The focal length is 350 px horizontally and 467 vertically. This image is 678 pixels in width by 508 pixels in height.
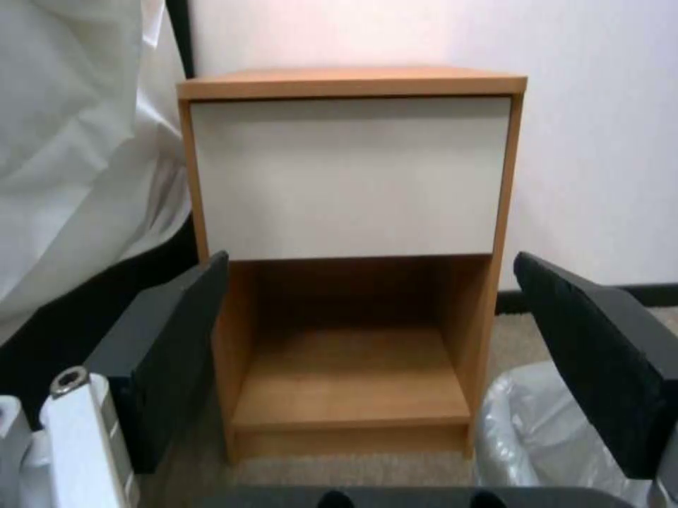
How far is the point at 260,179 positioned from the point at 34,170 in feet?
0.724

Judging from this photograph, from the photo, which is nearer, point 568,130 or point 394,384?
point 394,384

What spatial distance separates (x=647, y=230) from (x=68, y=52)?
105.4 centimetres

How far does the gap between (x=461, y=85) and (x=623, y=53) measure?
553 millimetres

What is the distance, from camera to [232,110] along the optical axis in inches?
15.12

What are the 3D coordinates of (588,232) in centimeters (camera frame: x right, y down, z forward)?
(57.4, -3.5, 79.3)

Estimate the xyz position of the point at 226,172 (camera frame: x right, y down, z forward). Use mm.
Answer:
(-132, -71, 406)

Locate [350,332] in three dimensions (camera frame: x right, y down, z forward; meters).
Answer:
(0.022, 0.120, 0.698)

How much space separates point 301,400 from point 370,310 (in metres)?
0.242

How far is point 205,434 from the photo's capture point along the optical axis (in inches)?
23.50

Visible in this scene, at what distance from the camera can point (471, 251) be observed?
0.444 m

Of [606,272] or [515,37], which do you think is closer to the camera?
[515,37]

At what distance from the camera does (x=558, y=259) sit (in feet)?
2.663

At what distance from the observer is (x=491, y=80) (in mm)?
363

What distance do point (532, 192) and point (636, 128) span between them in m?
0.221

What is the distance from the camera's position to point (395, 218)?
0.428 metres

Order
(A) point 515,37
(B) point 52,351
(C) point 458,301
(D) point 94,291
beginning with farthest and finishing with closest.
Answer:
(A) point 515,37 → (C) point 458,301 → (D) point 94,291 → (B) point 52,351

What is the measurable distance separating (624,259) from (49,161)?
1.049 meters

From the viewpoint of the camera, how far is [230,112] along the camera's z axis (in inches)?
15.14

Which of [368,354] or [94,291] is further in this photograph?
[368,354]

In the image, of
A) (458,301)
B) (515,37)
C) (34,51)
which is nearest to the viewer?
(34,51)

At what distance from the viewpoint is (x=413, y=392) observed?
1.887 ft

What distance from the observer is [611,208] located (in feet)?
2.542
